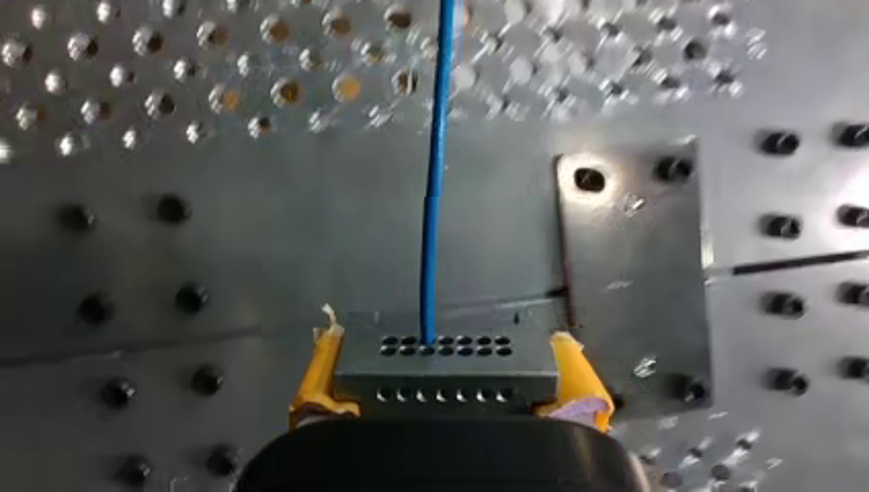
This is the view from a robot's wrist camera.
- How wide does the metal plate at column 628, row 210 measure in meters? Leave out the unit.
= 0.048
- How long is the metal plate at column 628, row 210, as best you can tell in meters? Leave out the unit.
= 0.096
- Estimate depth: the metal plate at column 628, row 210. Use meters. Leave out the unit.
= 0.214
